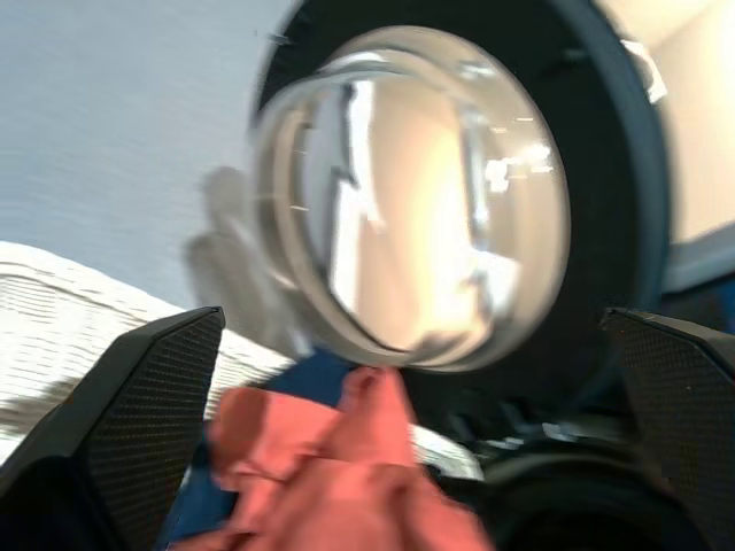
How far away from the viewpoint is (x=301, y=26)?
1.239 ft

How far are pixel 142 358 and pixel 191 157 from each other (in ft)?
2.634

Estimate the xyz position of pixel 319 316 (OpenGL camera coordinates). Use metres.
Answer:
(-0.036, -0.029, -0.366)

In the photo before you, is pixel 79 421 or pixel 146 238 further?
pixel 146 238

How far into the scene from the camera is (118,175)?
0.710 m

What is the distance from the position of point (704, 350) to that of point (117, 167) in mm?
805

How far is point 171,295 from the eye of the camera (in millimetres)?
685

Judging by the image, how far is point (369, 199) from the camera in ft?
1.122

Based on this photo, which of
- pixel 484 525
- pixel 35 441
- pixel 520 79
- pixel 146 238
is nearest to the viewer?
pixel 35 441

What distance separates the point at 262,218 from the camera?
36.7 cm

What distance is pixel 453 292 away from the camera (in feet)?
1.075

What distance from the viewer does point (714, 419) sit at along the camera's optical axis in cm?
7.3

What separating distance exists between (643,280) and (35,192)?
741 mm

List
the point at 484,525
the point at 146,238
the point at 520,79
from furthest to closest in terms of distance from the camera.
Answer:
the point at 146,238 → the point at 484,525 → the point at 520,79

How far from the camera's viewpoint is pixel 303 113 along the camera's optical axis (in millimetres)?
330

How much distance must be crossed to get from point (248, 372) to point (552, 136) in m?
0.254

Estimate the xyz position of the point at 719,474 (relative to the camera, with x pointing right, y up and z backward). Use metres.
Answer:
(0.058, -0.032, -0.072)

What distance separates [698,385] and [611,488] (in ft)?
1.015

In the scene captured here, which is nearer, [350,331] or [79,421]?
[79,421]

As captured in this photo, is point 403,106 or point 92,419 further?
point 403,106

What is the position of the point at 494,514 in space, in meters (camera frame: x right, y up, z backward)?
(0.118, -0.213, -0.405)

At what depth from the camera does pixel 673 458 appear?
84 millimetres

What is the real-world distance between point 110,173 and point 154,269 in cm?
17.1
